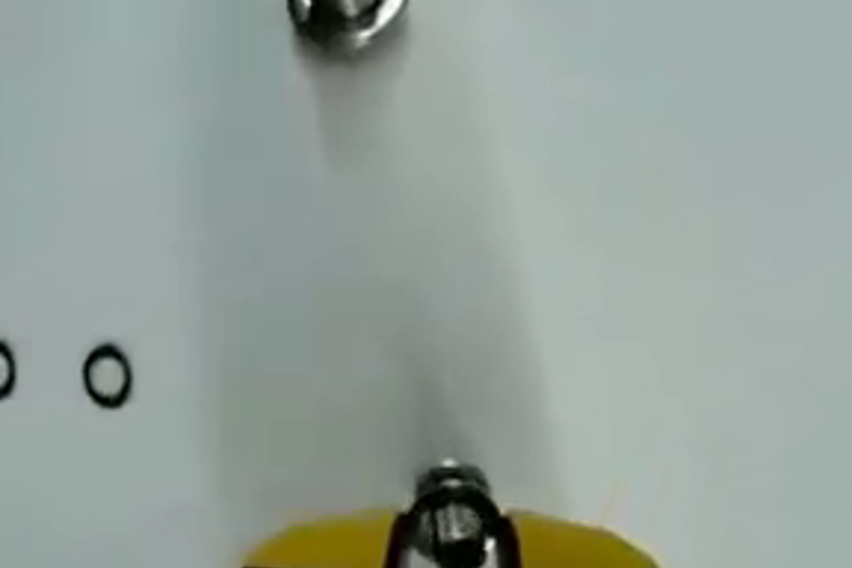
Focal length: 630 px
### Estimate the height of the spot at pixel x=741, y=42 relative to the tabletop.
approximately 0 millimeters

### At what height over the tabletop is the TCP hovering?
approximately 35 millimeters

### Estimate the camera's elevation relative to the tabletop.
approximately 171 millimeters

